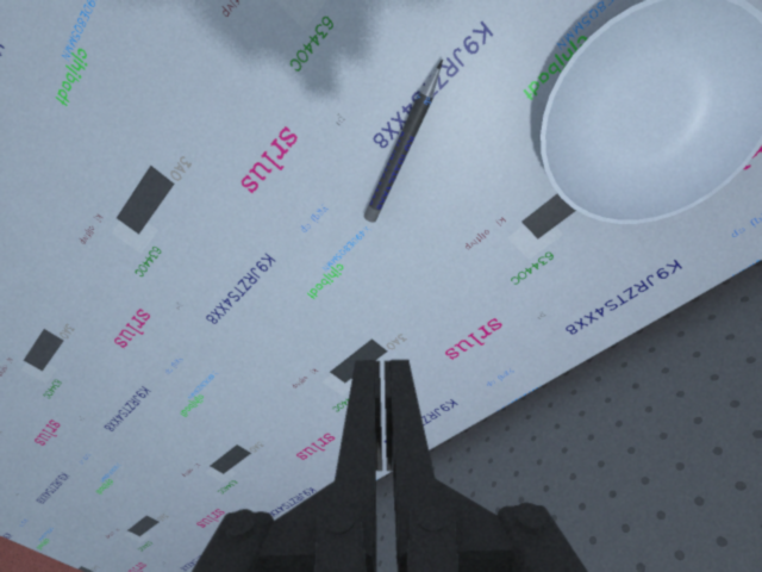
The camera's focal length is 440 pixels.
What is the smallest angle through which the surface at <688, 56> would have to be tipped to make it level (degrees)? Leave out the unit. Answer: 22
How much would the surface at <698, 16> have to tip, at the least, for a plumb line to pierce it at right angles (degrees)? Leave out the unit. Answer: 47
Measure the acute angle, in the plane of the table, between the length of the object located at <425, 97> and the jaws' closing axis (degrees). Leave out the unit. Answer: 66
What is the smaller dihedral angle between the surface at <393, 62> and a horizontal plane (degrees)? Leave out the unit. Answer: 0
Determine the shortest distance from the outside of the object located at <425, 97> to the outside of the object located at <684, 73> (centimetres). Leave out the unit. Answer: 7.3
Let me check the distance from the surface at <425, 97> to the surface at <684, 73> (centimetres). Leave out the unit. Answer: 16.6
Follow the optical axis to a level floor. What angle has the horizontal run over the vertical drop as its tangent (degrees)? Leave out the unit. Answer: 33
